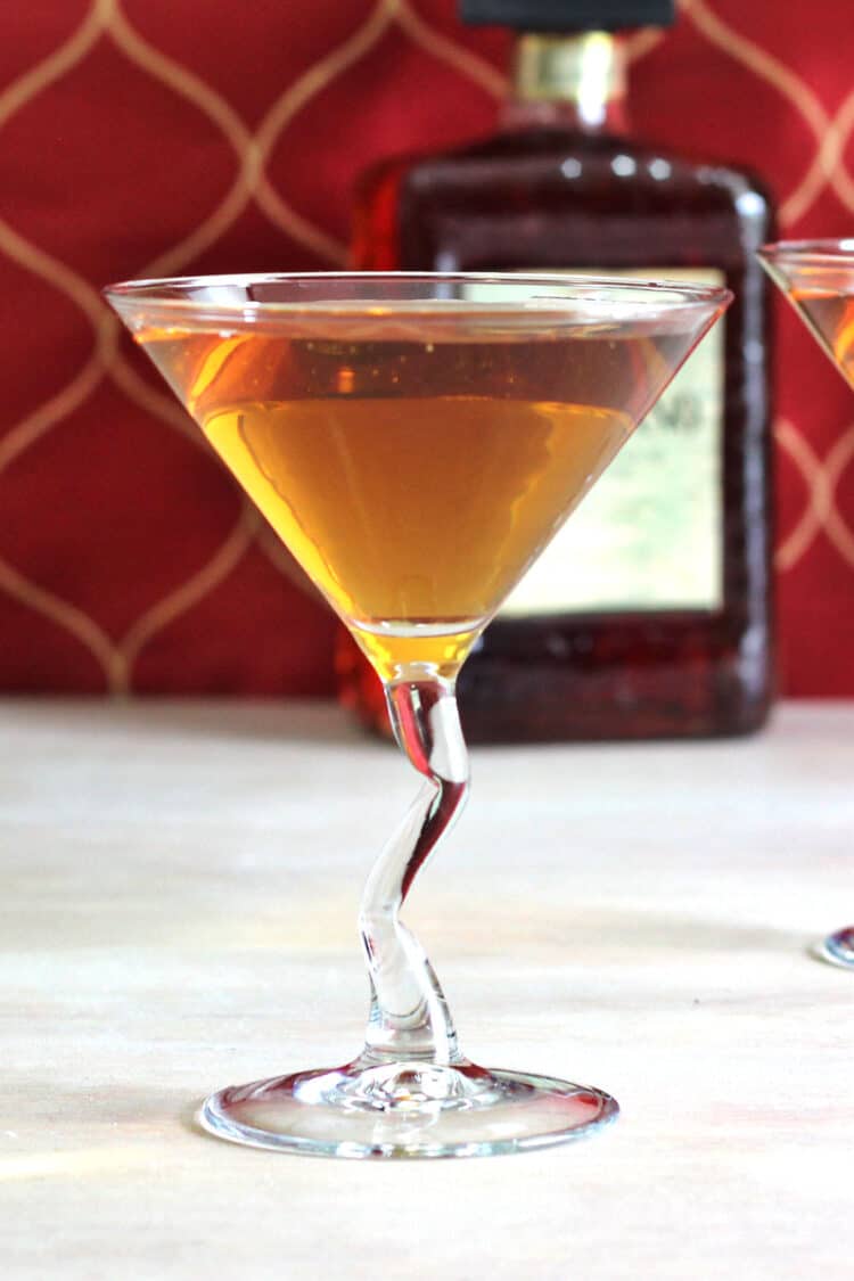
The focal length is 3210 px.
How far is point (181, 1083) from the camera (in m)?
0.615
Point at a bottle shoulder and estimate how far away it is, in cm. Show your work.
Pixel: (568, 170)
Edge pixels: (369, 170), (769, 188)
Size in pixels = √((769 − 369)² + (188 − 170)²) = 400 px
Actual size ≈ 12.4 cm
Distance from the camera = focal length × actual size / size in pixels = 3210 × 12.4 / 400 = 99.5 cm
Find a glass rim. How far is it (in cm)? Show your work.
Pixel: (343, 306)
Edge pixels: (103, 290), (732, 296)
Size in pixels = √((732 − 103)² + (296 − 290)²) = 629 px
Actual size ≈ 11.4 cm
Distance from the camera = focal length × actual size / size in pixels = 3210 × 11.4 / 629 = 58.2 cm
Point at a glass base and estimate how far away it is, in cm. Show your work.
Pixel: (407, 1109)
Edge pixels: (198, 1117), (617, 1109)
Size in pixels = √((617 − 198)² + (1117 − 1109)²) = 419 px
Actual size ≈ 7.7 cm
Distance from the camera = focal length × actual size / size in pixels = 3210 × 7.7 / 419 = 59.0 cm
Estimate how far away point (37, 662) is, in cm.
114.5
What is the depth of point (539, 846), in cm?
85.3
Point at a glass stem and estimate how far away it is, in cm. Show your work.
Pixel: (397, 869)
Edge pixels: (397, 1057), (432, 676)
Size in pixels = √((432 − 397)² + (1057 − 676)²) = 383 px
Actual size ≈ 7.2 cm
Distance from the camera = focal length × actual size / size in pixels = 3210 × 7.2 / 383 = 60.3 cm
